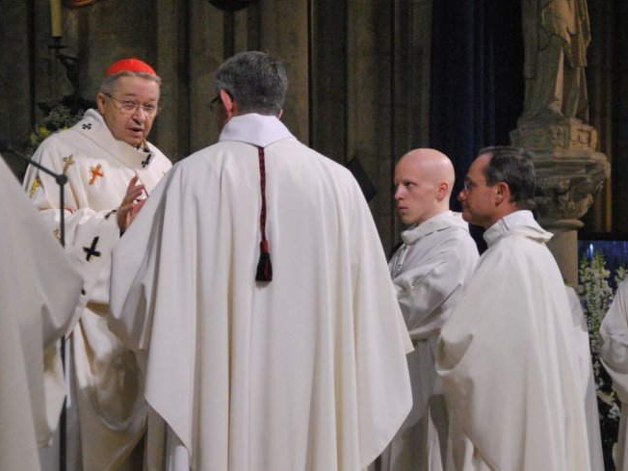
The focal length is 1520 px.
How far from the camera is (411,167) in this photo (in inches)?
214

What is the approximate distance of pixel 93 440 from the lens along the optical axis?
15.0ft

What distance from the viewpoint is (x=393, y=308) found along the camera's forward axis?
4.47 meters

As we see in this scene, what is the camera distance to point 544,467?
4.81 meters

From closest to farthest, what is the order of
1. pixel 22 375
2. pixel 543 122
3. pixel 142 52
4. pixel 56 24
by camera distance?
pixel 22 375, pixel 56 24, pixel 142 52, pixel 543 122

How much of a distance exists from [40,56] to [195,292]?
437 centimetres

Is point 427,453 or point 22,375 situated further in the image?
point 427,453

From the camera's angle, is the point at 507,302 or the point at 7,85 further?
the point at 7,85

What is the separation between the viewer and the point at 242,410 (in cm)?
416

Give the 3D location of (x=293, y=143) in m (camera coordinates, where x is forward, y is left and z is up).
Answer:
(4.44, 0.06, 0.27)

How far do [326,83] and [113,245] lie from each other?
183 inches

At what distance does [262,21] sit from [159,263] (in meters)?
4.46

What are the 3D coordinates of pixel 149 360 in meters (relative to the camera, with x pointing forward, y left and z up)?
(4.09, 0.44, -0.34)

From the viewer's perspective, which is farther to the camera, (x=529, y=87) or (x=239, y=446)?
(x=529, y=87)

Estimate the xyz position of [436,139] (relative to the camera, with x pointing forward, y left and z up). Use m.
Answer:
(8.81, -0.71, 0.56)

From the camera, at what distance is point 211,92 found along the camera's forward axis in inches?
324

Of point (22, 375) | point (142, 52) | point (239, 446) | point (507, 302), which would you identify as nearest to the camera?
point (22, 375)

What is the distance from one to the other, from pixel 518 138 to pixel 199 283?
6.39 meters

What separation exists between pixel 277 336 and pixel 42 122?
3.18 m

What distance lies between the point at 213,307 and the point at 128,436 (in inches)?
24.5

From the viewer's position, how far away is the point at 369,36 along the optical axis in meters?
9.30

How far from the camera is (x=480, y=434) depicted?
4.86 meters

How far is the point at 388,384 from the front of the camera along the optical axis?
442 cm
